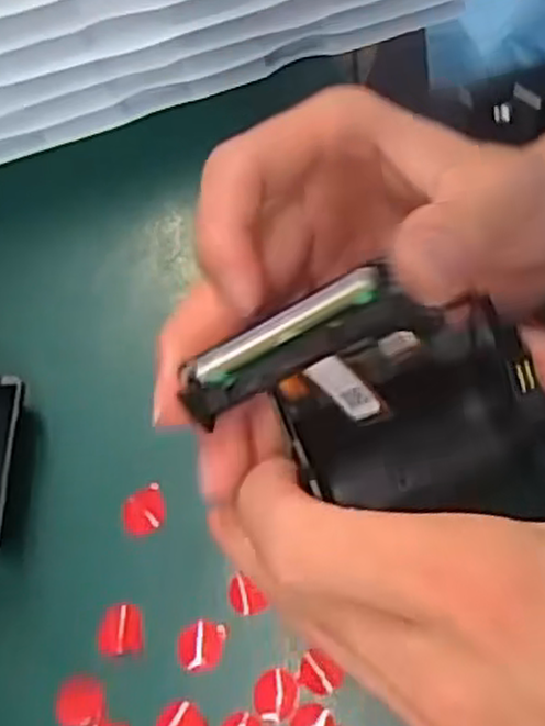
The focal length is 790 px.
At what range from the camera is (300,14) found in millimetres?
373

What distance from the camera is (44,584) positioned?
34.1 centimetres

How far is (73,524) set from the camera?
0.35m

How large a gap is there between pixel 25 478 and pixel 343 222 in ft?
0.58

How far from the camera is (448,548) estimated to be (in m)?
0.19

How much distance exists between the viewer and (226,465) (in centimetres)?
22.9

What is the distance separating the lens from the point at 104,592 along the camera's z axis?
0.34 m

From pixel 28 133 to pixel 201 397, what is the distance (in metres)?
0.23

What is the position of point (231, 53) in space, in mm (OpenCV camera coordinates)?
(-22, -155, 383)

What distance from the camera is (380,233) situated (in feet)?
0.86

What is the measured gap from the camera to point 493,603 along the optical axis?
0.18 meters

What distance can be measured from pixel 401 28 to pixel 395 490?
0.886 feet

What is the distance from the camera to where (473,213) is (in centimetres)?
19.6

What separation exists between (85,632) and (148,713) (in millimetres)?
36

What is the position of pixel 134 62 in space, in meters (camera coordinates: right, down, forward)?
(-0.067, -0.144, 0.370)

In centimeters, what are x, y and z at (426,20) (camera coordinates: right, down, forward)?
(8.4, -18.7, 40.3)
